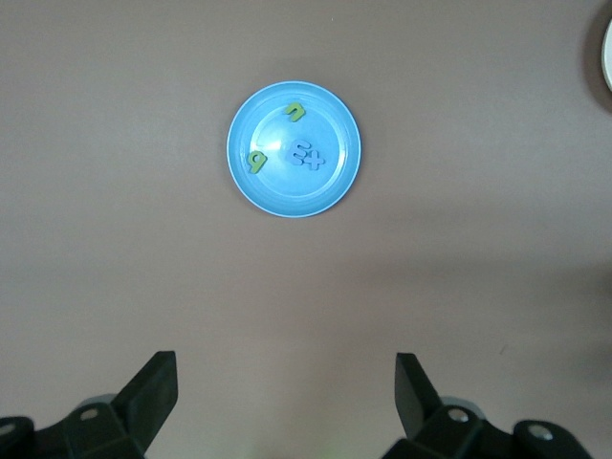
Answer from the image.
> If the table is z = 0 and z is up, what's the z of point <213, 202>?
0.0 centimeters
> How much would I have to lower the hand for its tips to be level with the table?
43.5 centimeters
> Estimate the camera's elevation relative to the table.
58.6 centimeters
